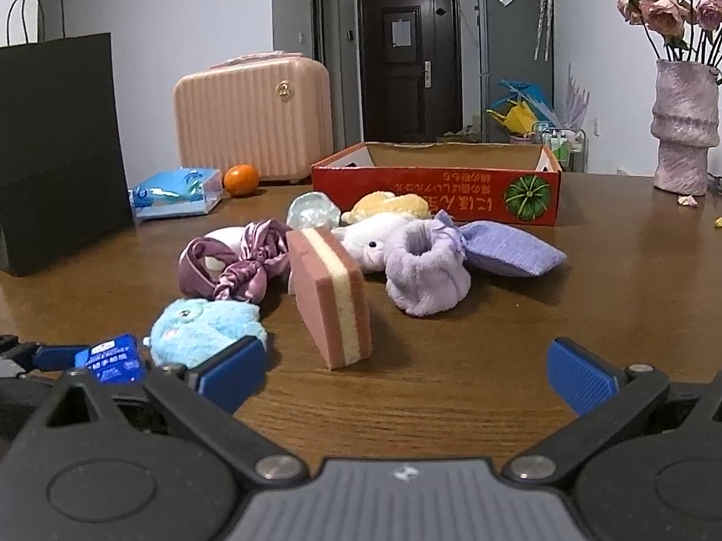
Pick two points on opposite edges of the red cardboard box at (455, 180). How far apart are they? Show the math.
Physical size ≈ 33.0 cm
Edge pixels: (311, 174), (560, 186)
Size in the image = √((560 - 311)² + (186 - 174)²) = 249 px
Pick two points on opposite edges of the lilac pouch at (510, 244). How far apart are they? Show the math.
Physical size ≈ 4.6 cm
Edge pixels: (500, 275), (516, 228)
Size in the image = √((516 - 500)² + (275 - 228)²) = 50 px
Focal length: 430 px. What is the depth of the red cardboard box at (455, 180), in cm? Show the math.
Distance from the camera = focal length × physical size / size in the image = 430 × 33.0 / 249 = 57.0 cm
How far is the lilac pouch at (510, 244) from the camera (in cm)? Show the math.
Distance from the camera = focal length × physical size / size in the image = 430 × 4.6 / 50 = 39.6 cm
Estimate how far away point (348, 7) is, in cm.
435.9
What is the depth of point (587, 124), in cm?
211.9
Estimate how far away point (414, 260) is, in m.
0.333
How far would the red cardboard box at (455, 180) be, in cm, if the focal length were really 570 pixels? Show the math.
Distance from the camera = focal length × physical size / size in the image = 570 × 33.0 / 249 = 75.5 cm
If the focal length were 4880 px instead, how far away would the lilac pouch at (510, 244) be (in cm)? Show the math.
Distance from the camera = focal length × physical size / size in the image = 4880 × 4.6 / 50 = 449.0 cm
